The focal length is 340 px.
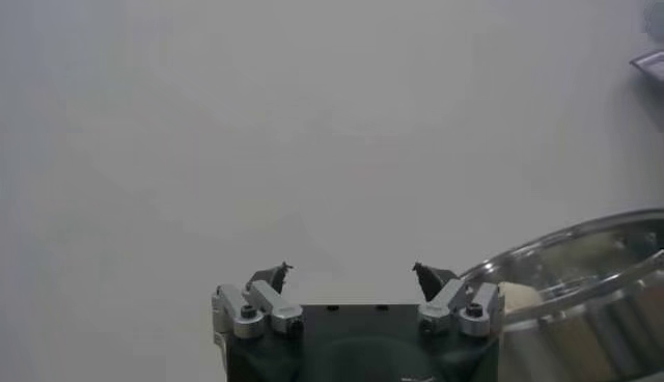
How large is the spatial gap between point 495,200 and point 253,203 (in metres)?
0.551

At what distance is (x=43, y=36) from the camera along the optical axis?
715 mm

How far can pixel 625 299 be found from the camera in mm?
257

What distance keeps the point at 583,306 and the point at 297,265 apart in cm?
51.7

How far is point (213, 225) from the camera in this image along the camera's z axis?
69.6 cm

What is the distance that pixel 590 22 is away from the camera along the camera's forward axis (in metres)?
0.972

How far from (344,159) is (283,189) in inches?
5.95

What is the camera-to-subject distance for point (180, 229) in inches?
27.02

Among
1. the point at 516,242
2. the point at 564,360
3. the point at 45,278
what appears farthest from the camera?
the point at 516,242

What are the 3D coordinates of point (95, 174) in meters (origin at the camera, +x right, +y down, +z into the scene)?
(-0.480, -0.035, 0.683)

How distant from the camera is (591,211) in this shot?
0.828 meters

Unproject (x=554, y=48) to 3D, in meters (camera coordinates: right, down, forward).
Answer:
(0.609, -0.397, 0.932)

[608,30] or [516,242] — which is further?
[608,30]

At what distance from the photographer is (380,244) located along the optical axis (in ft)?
2.401

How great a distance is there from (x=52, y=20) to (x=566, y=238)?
3.447ft

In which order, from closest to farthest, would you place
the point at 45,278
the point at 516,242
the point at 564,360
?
the point at 564,360
the point at 45,278
the point at 516,242

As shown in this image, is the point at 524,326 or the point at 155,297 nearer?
the point at 524,326

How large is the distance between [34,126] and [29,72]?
118 millimetres

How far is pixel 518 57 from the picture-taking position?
0.906 m

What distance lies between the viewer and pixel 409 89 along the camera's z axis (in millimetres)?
824

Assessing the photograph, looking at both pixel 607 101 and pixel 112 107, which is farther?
pixel 607 101

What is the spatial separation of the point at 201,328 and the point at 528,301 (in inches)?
22.31

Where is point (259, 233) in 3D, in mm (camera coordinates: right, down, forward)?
(-152, 83, 704)
